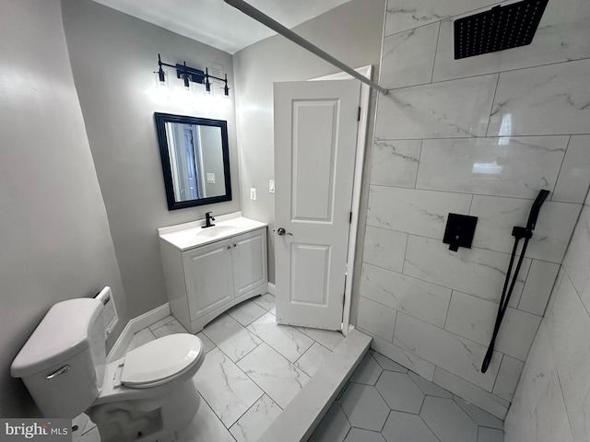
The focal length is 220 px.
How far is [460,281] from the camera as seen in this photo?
4.01ft

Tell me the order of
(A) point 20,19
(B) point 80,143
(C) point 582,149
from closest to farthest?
(C) point 582,149 → (A) point 20,19 → (B) point 80,143

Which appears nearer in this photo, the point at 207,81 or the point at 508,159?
the point at 508,159

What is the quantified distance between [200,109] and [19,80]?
115 centimetres

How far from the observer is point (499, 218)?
1.08 metres

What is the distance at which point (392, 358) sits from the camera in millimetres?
1585

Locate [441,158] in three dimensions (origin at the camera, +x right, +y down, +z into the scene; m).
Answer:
(0.77, -0.33, 1.18)

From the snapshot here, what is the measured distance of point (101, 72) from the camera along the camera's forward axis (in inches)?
60.1

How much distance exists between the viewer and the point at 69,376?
91 centimetres

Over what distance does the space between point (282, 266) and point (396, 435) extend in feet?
4.00

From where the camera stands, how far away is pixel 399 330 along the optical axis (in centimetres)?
151

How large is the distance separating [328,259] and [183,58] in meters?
2.05

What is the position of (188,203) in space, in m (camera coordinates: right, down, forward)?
(-1.00, -0.16, 2.10)

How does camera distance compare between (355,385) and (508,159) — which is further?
(355,385)

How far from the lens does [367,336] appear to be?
1.67m

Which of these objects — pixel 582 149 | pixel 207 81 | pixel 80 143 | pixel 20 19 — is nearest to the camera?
pixel 582 149

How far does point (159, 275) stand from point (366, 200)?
1908 millimetres

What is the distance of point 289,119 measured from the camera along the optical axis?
1.60m

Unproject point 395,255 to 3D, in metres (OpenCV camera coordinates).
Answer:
(0.64, 0.22, 1.43)

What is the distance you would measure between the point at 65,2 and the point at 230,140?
129 cm

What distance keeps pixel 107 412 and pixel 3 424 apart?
381 mm

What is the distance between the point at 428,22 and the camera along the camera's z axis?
112 cm

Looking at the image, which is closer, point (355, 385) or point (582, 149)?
point (582, 149)
